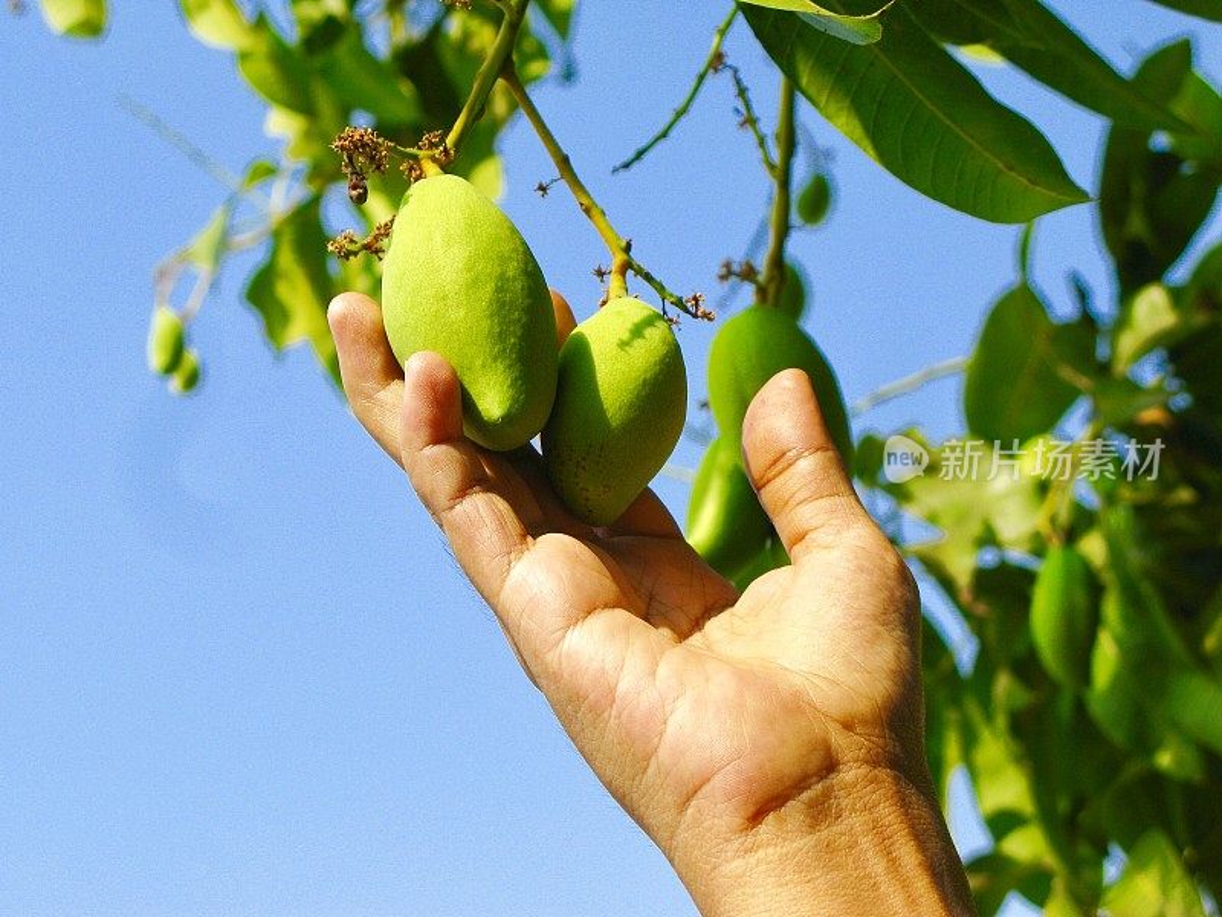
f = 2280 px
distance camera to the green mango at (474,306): 64.0 cm
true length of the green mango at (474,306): 8.0 cm
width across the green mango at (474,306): 4.6 cm
